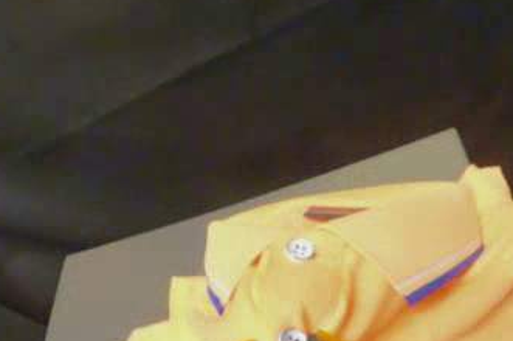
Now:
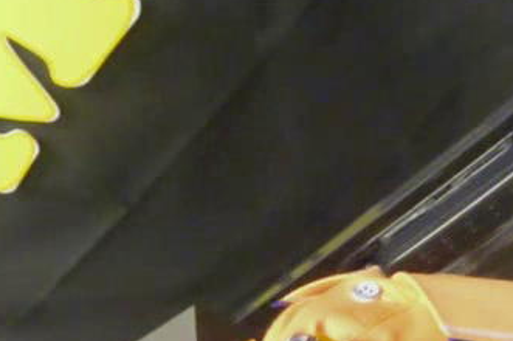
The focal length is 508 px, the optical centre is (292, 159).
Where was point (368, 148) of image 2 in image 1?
[491, 61]
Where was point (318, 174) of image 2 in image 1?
[440, 70]
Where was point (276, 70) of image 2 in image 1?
out of view
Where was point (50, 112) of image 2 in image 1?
out of view
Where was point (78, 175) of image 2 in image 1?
out of view
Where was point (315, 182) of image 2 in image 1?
[433, 77]
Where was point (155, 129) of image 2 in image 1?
out of view
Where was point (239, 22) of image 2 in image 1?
out of view
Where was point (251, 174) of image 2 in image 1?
[386, 46]
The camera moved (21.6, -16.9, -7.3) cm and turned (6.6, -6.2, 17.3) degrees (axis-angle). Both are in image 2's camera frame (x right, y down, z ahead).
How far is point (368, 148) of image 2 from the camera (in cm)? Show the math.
Same point in image 1: (491, 61)
Lens distortion: too large to triangulate
Estimated depth ≈ 79.8 cm
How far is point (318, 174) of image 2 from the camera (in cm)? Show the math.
Same point in image 1: (440, 70)
Lens distortion: too large to triangulate
Estimated depth ≈ 79.7 cm
